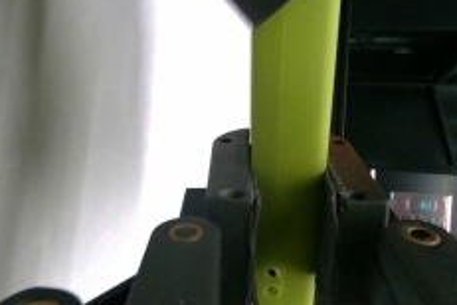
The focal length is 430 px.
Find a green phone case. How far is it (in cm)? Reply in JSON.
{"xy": [295, 38], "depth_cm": 7.6}
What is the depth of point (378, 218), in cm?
7.3
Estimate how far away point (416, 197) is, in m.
1.387
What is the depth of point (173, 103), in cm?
23.1
